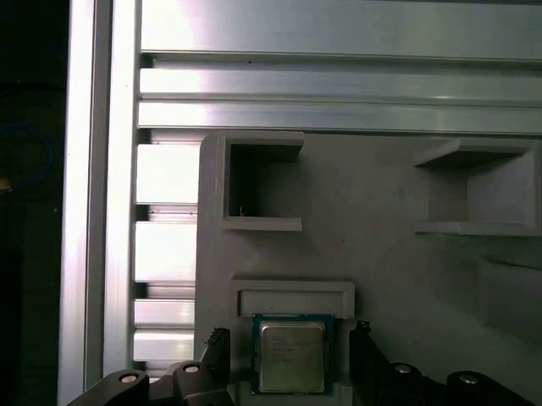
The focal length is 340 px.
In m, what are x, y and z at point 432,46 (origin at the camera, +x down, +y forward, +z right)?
(-0.087, 0.178, 0.087)

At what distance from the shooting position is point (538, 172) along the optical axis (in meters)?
0.13

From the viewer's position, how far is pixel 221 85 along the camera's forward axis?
0.18 metres

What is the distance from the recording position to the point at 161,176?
17.5 cm

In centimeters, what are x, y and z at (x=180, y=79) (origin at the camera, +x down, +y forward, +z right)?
(-6.8, 17.7, -4.7)

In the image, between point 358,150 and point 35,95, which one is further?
point 35,95

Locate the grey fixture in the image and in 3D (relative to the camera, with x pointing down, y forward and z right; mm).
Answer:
(381, 245), at (19, 168, 56)

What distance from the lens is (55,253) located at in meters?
1.02

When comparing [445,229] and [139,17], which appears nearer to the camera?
[445,229]

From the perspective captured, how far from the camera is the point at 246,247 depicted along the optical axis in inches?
6.60

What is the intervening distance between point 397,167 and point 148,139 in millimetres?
131

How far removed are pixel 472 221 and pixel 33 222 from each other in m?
1.19

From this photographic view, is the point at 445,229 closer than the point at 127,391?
No

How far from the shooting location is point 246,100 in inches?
7.02

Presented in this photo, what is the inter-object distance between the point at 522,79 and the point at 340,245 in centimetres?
13.5

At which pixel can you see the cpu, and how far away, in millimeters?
(290, 355), 151 millimeters

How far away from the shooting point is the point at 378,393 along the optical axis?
11.2 cm

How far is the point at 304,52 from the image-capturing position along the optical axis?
0.18 m

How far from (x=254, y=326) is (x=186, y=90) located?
0.12 metres
